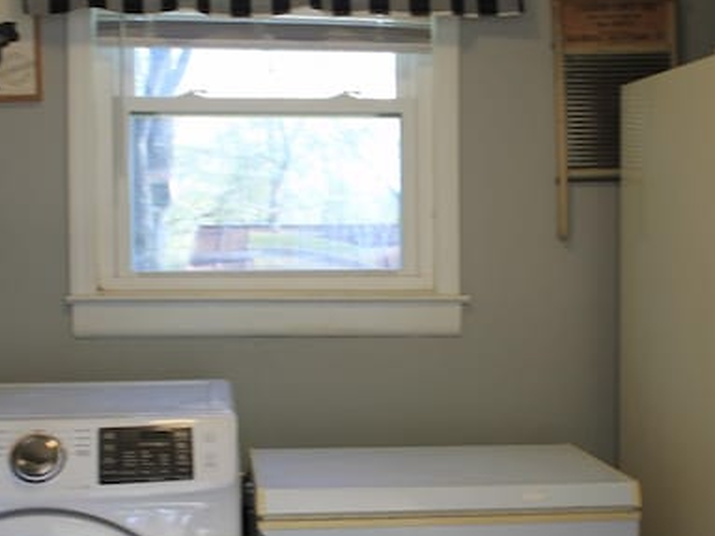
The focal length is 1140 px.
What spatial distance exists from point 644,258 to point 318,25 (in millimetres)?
1046

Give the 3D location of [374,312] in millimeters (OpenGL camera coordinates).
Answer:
(44, -117, -2978)

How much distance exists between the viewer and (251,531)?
259 cm

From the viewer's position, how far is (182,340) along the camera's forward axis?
295cm

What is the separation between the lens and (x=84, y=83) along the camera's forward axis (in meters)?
2.93

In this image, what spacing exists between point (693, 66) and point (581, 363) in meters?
0.88

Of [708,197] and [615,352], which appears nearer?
[708,197]

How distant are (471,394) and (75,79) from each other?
4.24ft

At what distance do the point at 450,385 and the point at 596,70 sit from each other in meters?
0.92

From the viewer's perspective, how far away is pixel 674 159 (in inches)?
103

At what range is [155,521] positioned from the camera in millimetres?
2208

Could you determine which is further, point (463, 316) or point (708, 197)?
point (463, 316)

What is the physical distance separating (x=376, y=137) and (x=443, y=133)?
0.62 feet

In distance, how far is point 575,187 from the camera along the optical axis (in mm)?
3019

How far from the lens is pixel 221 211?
3040 mm

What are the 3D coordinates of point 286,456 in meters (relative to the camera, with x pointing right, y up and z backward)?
(-0.17, -0.45, -2.72)

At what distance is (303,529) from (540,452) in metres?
0.72

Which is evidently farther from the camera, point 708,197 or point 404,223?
point 404,223

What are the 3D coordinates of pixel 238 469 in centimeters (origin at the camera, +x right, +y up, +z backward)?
(-24, -40, -228)

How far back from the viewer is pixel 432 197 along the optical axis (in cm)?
302

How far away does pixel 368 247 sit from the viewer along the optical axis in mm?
3063
